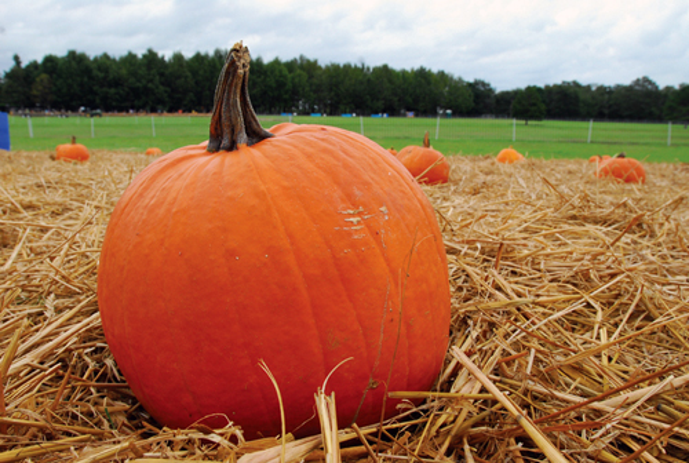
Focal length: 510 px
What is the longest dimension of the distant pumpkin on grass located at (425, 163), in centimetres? 28.0 cm
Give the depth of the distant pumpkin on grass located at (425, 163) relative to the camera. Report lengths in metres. 2.607 m
